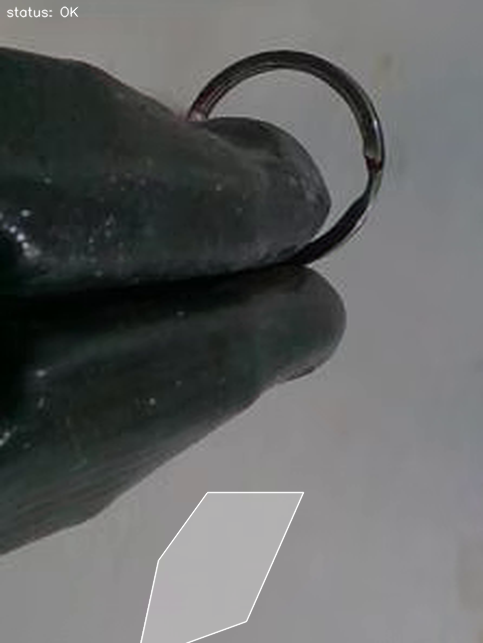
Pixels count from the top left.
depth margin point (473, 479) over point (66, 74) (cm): 47.7
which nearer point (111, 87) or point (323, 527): point (111, 87)
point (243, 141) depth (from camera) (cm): 8.2
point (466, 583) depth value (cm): 53.4
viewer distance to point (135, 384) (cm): 6.6
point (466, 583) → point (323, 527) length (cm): 9.5
